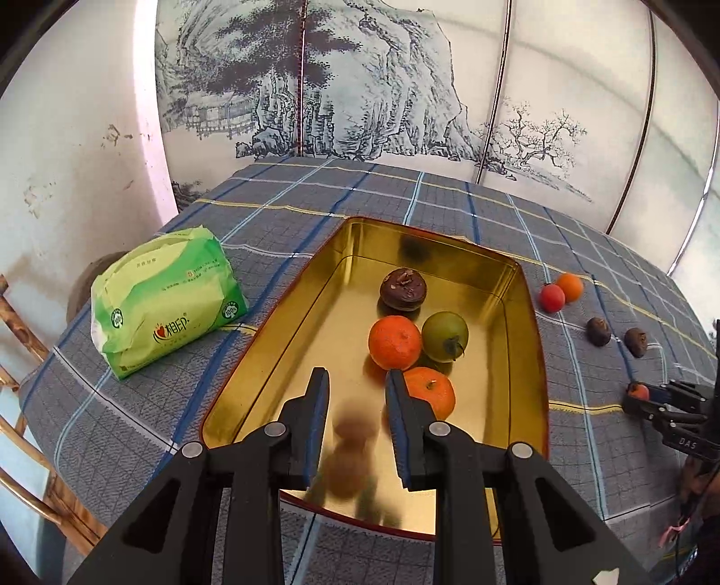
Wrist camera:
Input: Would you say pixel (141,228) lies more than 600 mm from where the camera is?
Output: Yep.
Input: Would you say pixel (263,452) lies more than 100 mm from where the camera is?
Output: Nope.
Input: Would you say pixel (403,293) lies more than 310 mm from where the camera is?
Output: Nope.
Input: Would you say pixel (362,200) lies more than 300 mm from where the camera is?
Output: Yep.
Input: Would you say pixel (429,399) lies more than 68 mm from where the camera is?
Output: Yep.
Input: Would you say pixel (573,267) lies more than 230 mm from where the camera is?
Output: Yep.
